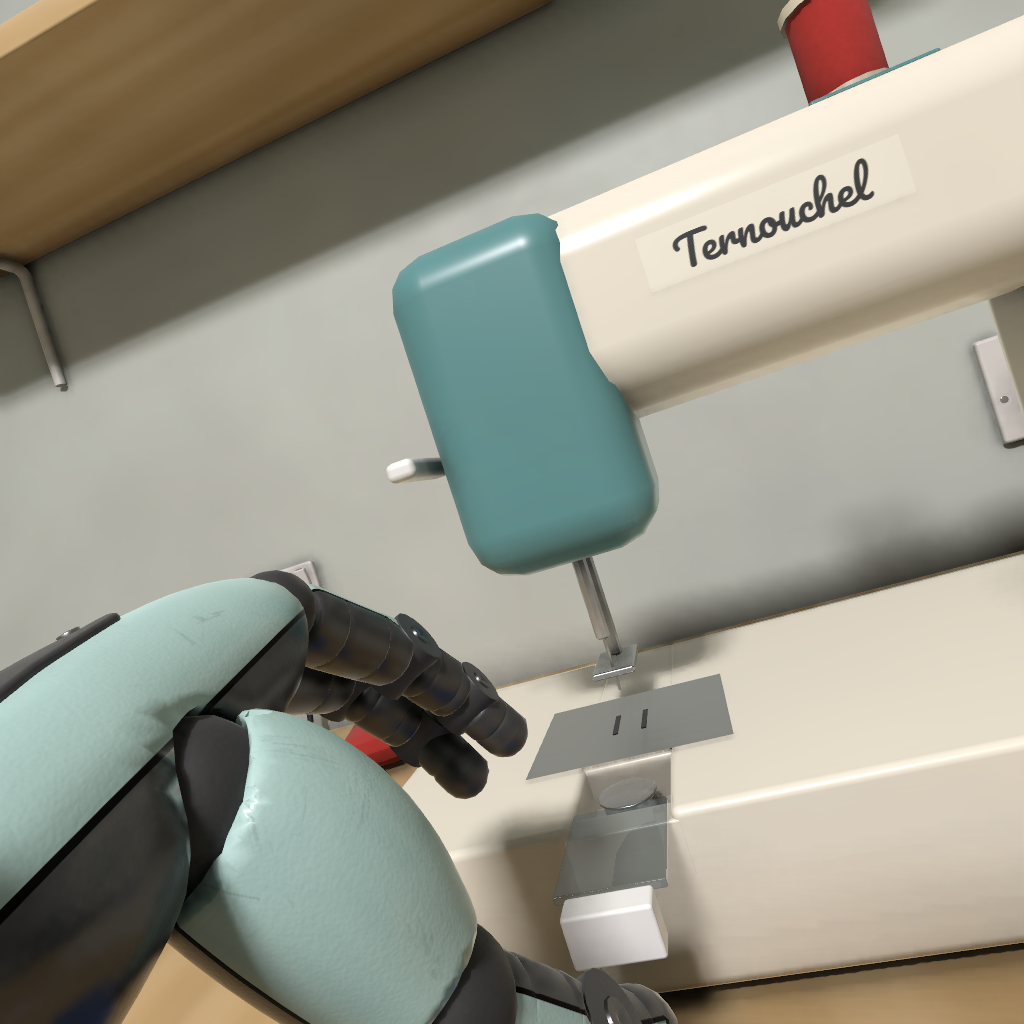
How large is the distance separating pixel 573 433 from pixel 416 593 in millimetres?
466

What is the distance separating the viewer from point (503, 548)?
0.269 metres

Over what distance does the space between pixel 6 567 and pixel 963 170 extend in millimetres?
947

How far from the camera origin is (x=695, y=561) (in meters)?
0.633

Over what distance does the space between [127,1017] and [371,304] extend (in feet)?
1.858

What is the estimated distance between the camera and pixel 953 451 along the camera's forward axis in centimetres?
57.9

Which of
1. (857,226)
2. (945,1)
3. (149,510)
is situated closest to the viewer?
(857,226)

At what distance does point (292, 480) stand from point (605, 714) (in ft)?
1.636

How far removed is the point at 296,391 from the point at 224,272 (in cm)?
14.4

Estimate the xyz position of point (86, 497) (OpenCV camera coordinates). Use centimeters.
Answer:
(-47.1, -1.6, 77.2)

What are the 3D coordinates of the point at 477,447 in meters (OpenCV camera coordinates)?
(-0.013, -0.025, 0.266)

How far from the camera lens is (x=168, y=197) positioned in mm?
719

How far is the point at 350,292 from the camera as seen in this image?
68.4 centimetres

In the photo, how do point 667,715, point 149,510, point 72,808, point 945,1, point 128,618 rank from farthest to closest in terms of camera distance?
point 149,510, point 945,1, point 667,715, point 128,618, point 72,808

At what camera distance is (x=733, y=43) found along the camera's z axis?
0.590m

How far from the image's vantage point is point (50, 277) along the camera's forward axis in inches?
29.86

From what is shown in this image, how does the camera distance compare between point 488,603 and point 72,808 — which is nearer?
point 72,808

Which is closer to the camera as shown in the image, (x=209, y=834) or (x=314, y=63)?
(x=209, y=834)

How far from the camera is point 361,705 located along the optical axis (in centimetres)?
15.8

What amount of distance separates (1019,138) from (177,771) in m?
0.289

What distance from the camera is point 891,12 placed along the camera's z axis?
0.563 metres

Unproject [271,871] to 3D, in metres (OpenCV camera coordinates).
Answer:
(-0.023, 0.035, 0.067)

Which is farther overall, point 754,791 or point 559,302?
point 559,302
